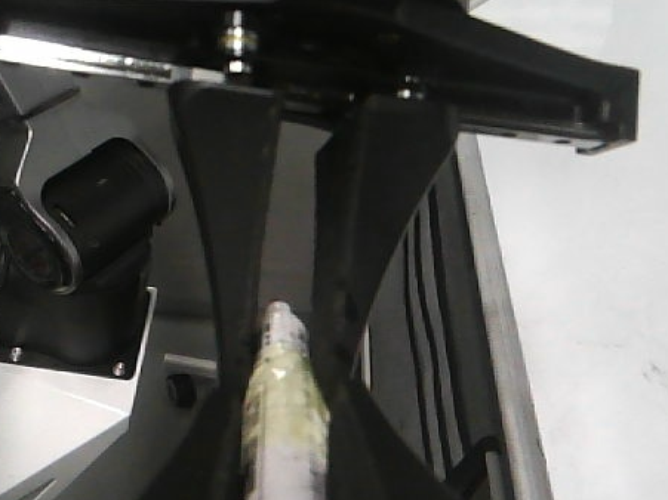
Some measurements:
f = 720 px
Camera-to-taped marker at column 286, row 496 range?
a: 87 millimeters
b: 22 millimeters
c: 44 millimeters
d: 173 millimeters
a

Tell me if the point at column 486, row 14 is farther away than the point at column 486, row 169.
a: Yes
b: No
a

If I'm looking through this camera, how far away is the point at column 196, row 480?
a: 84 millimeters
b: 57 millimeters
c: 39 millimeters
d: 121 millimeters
a

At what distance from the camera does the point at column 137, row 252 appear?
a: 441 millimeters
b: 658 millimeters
a

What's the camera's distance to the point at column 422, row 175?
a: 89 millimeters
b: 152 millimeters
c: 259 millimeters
b

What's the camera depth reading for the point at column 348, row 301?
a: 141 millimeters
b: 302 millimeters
a

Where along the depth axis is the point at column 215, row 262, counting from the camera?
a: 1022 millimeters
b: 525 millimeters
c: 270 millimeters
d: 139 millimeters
d

